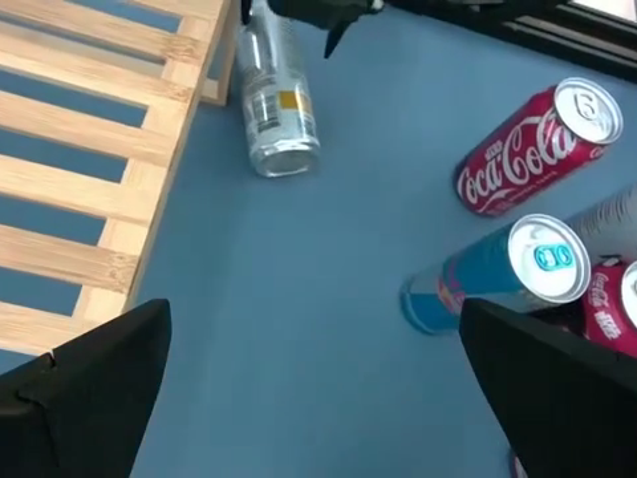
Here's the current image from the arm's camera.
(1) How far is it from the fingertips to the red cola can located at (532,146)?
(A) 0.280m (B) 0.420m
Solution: A
